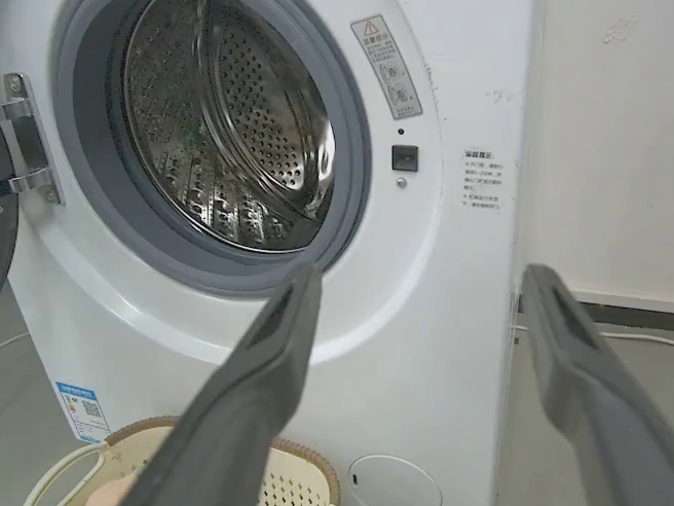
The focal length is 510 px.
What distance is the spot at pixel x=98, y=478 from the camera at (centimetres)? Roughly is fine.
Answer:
About 60 centimetres.
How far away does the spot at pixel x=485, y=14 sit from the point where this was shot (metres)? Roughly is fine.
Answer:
The camera is 0.33 metres from the spot at pixel x=485, y=14.
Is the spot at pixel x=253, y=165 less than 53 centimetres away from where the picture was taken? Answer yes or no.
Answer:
no
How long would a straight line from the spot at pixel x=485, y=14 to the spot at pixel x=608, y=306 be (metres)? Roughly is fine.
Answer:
~0.76 metres
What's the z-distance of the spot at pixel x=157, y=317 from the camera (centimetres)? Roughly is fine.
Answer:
62 centimetres.
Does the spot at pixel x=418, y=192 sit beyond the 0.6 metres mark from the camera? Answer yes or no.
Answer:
no
